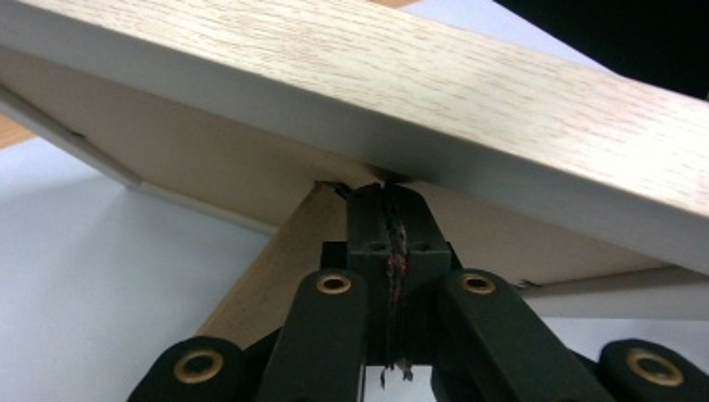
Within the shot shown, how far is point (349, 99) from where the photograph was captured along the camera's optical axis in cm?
7.2

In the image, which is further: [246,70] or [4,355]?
[4,355]

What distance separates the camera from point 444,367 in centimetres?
7.7

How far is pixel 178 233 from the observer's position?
25.0cm

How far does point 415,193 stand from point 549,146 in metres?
0.03

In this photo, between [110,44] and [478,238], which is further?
[478,238]

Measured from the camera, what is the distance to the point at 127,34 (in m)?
0.07

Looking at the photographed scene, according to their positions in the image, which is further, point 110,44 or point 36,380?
point 36,380

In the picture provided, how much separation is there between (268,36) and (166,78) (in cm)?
2.4

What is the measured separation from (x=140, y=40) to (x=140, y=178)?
202 mm

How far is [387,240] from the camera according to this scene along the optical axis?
0.279ft

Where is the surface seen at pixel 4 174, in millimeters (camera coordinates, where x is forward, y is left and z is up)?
(256, 226, 17)

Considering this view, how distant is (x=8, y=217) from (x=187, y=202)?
0.10 metres

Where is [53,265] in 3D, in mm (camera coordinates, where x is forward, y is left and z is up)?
(225, 171, -36)

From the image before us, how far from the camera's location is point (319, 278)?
2.92 inches

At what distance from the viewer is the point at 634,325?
0.26 m

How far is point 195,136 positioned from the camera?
157mm
